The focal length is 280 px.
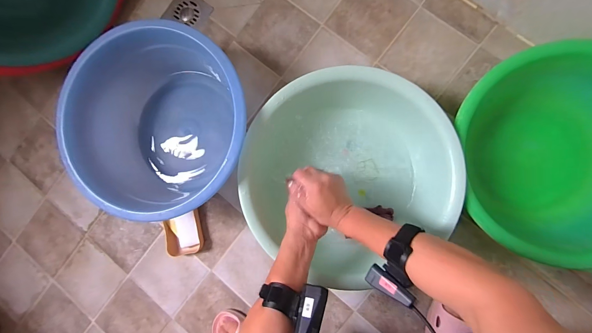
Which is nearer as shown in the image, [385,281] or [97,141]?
[385,281]

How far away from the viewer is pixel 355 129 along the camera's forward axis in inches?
23.42

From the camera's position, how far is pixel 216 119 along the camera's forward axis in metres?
0.69

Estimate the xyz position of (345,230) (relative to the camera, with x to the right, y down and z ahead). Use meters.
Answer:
(0.078, 0.100, 0.441)

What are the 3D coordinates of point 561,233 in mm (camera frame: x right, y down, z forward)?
(493, 124, 522)

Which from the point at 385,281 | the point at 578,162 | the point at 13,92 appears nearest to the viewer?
the point at 385,281

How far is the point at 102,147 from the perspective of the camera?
59.1 cm

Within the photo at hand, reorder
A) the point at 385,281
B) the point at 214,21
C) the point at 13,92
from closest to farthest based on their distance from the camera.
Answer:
the point at 385,281 → the point at 214,21 → the point at 13,92

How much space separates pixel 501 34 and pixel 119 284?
40.09 inches

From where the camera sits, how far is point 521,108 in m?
0.54

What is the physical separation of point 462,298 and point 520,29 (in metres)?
0.55

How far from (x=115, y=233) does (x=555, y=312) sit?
98.0 cm

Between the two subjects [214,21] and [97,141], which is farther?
[214,21]

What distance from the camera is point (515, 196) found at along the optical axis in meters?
0.58

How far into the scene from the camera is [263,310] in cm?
39.0

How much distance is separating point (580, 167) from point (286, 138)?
0.56 meters

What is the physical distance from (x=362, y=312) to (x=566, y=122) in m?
0.54

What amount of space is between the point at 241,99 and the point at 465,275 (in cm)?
41.2

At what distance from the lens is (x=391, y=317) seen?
592mm

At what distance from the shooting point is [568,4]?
0.46 m

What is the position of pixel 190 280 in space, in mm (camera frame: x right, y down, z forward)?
(-249, 269, 664)

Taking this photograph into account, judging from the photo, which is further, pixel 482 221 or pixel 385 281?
pixel 482 221

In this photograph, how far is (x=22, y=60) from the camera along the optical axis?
77.6 cm
